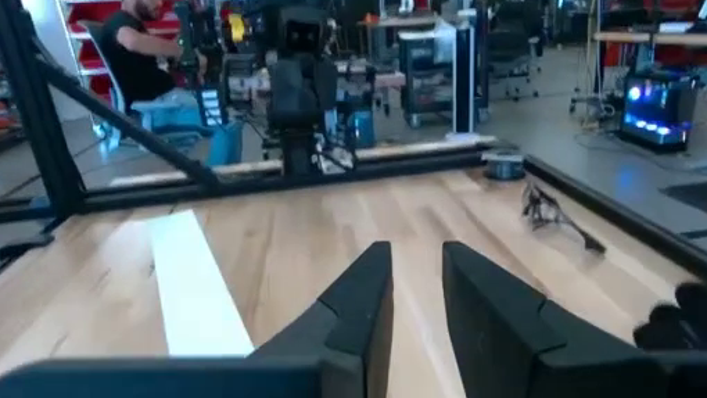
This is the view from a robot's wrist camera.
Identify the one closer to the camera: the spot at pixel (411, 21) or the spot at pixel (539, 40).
That's the spot at pixel (411, 21).
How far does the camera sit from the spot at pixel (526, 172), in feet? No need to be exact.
The spot at pixel (526, 172) sits about 2 feet away.
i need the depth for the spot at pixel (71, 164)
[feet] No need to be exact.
I'd estimate 2 feet.
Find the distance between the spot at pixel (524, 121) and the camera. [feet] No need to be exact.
Its depth is about 13 feet.
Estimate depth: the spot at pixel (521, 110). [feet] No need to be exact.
That's 14 feet.
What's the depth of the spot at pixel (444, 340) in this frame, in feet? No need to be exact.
Depth: 1 foot.
